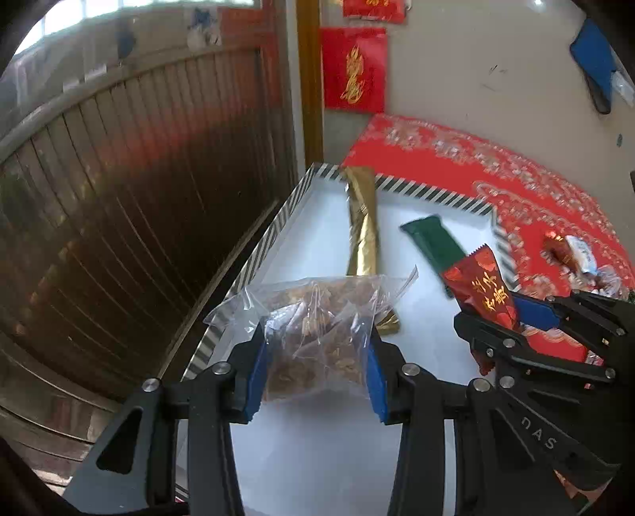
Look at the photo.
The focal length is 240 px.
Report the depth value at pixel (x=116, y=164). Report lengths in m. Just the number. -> 0.20
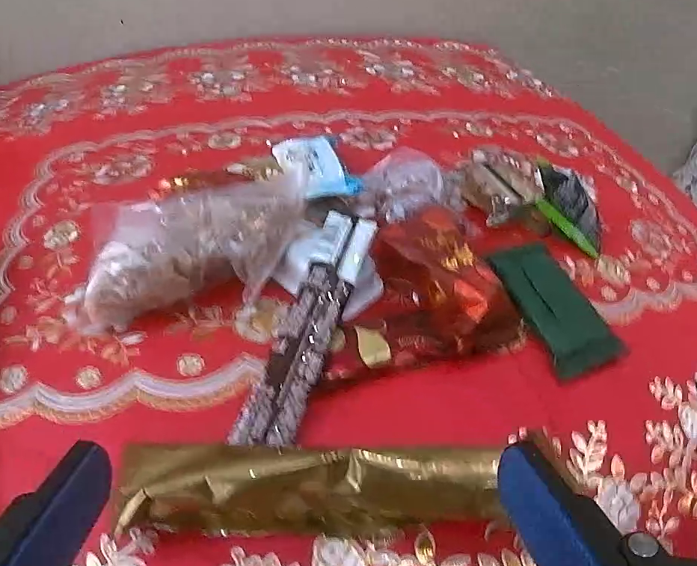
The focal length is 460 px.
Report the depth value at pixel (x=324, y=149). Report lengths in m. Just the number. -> 0.30
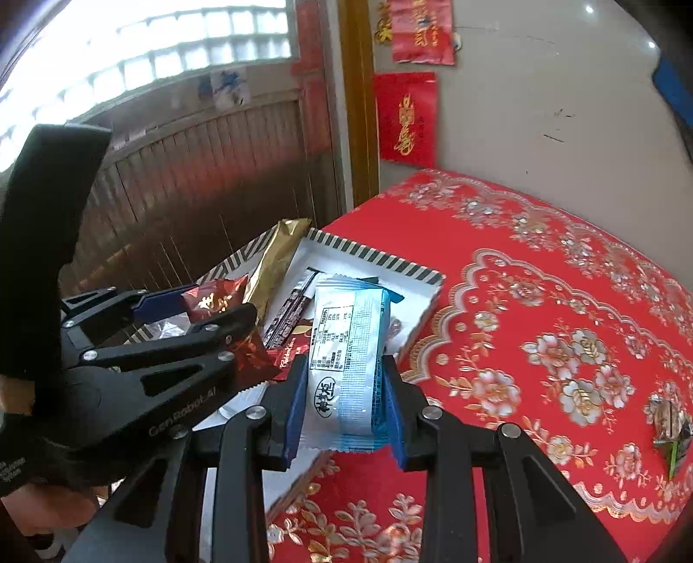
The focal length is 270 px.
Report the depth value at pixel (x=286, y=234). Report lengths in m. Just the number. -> 0.30
